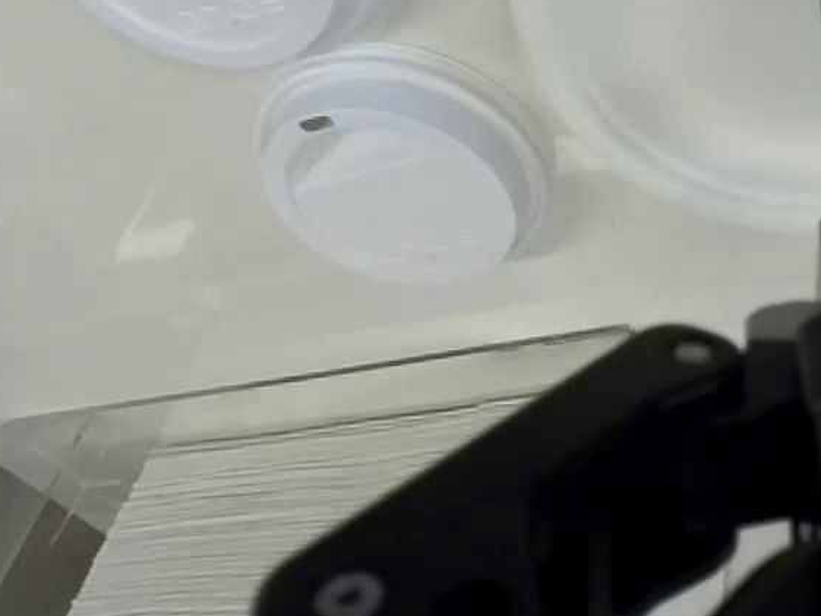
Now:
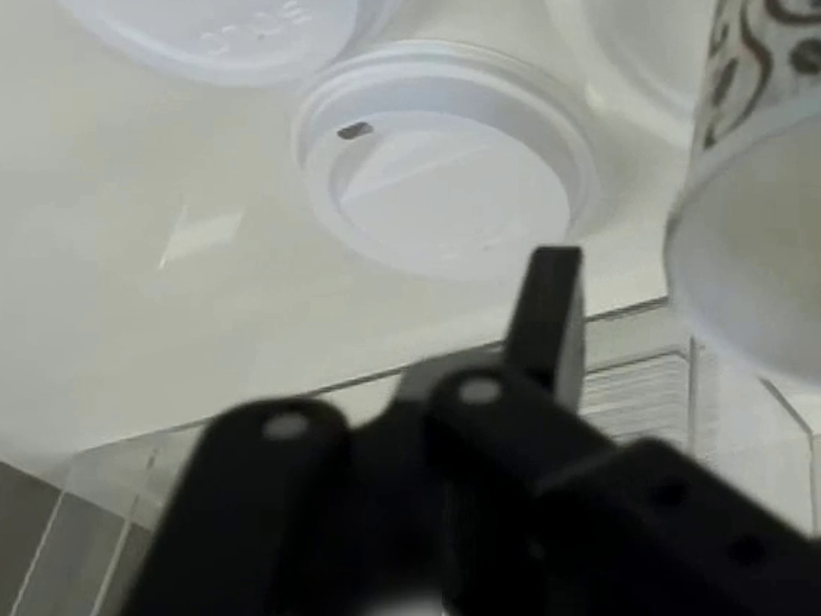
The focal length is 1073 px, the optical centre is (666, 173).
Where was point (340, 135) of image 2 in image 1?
[302, 126]
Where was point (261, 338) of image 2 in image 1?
[204, 324]
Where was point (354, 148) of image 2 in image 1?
[315, 141]
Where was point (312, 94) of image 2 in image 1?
[281, 83]
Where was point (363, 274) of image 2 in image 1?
[312, 270]
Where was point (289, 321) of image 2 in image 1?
[233, 309]
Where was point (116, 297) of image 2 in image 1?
[66, 266]
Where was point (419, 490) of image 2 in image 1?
on the gripper
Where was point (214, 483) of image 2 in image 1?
on the gripper
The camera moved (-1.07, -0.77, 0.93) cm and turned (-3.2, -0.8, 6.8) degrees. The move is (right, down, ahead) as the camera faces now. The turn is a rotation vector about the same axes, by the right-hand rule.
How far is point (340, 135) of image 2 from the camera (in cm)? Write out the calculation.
Match in image 1: (302, 126)
Lens distortion: small
Corrected for the turn = (302, 126) rotated by (3.2, 0.8, -6.8) degrees = (311, 109)
Parallax in x = 311 - 340 = -29 px
Pixels from centre = 311 - 666 = -355 px
Depth = (focal length × move right - pixels from centre × move ahead) / parallax = (1073 × (-1.07) - (-355) × 0.93) / (-29) = (-1148.11 - (-330.15)) / (-29) = -817.96 / (-29) = 28.2 cm
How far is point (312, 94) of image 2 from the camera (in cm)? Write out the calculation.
Match in image 1: (281, 83)
Lens distortion: small
Corrected for the turn = (281, 83) rotated by (3.2, 0.8, -6.8) degrees = (284, 69)
Parallax in x = 284 - 312 = -28 px
Pixels from centre = 284 - 666 = -382 px
Depth = (focal length × move right - pixels from centre × move ahead) / parallax = (1073 × (-1.07) - (-382) × 0.93) / (-28) = (-1148.11 - (-355.26)) / (-28) = -792.85 / (-28) = 28.3 cm
